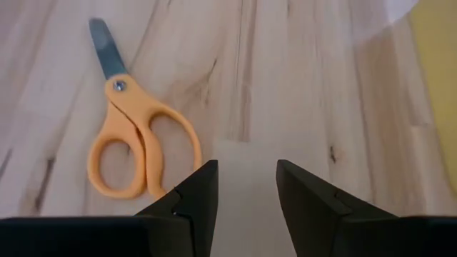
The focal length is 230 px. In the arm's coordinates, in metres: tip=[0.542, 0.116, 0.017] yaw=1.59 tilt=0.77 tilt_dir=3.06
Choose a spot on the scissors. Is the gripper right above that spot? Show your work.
Scissors: pixel (133, 107)
Where the gripper would land: (244, 181)
Error right in the image ~ -0.063 m
Error up in the image ~ 0.038 m
Image right, in the arm's axes = (cos(yaw), sin(yaw)) = (cos(1.59), sin(1.59)) = (-0.019, 1.000)
Image up, in the arm's axes = (-sin(yaw), cos(yaw)) = (-1.000, -0.019)
Move = error right * image right + error up * image up = -0.063 * (-0.019, 1.000) + 0.038 * (-1.000, -0.019) = (-0.037, -0.064) m
New position = tip + move = (0.542, 0.116) + (-0.037, -0.064) = (0.505, 0.052) m
Distance to move = sqrt((-0.037)**2 + (-0.064)**2) = 0.074 m
Lined up (within 0.02 m)? 0.074 >= 0.02, so no
